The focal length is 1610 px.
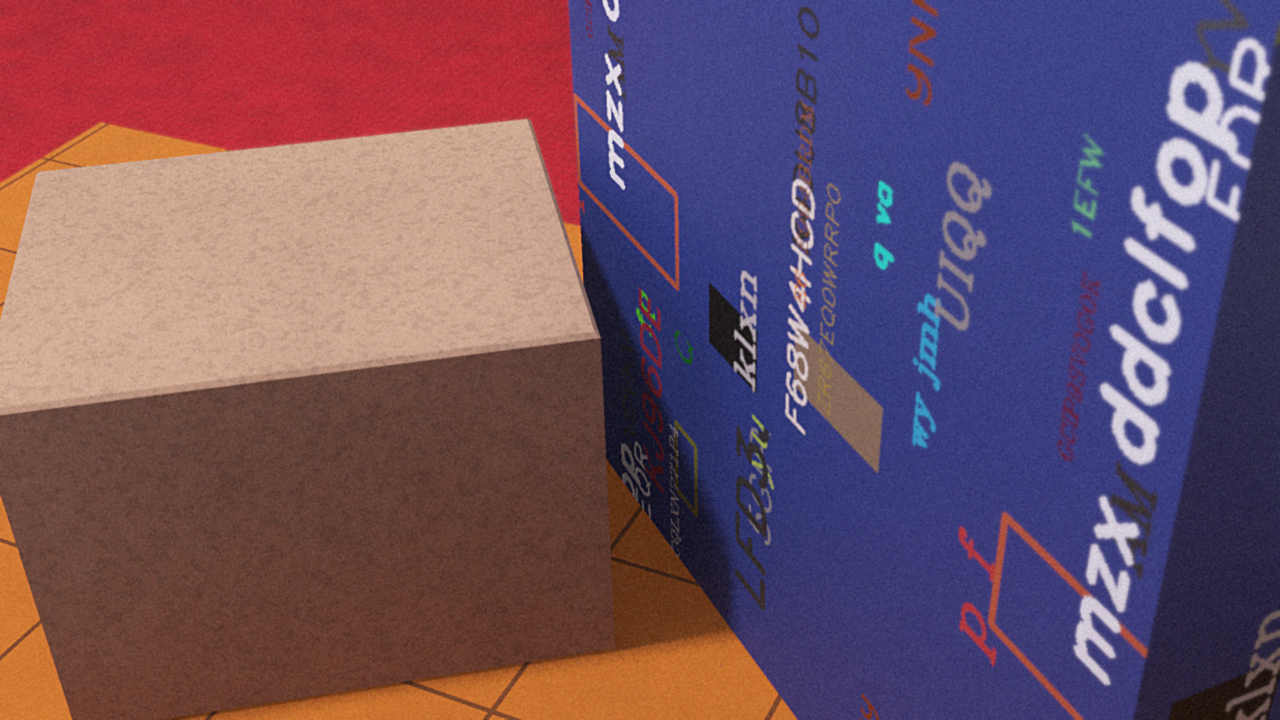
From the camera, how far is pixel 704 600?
29.8cm

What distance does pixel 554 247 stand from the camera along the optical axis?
27.1 cm

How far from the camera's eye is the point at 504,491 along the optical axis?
0.861 feet

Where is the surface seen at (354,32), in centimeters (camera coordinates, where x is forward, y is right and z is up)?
(250.5, -44.4, 50.9)

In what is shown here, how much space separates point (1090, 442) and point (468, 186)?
147mm

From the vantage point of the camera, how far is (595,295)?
0.312 metres

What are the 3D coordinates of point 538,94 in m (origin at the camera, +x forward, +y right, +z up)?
(2.301, -0.145, 0.379)

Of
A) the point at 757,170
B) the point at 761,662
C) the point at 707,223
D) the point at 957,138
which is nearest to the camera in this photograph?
the point at 957,138

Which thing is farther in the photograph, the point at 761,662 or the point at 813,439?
the point at 761,662

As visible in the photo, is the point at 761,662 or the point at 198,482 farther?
the point at 761,662

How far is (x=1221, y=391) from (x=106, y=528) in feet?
0.561

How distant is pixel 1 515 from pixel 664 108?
164 mm

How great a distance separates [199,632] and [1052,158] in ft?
0.546

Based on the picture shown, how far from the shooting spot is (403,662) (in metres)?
0.279

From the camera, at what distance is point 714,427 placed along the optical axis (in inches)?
10.71

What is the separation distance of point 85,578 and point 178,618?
0.017 metres

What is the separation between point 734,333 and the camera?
25.4 centimetres

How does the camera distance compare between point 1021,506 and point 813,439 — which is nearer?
point 1021,506

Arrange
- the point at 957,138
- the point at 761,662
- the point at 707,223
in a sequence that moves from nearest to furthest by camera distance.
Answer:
the point at 957,138 < the point at 707,223 < the point at 761,662

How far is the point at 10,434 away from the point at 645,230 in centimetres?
10.7

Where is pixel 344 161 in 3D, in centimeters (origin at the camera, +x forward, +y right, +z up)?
(29.9, -5.5, 3.7)

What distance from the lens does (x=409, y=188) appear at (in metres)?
0.290

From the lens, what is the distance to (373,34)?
2.497 meters
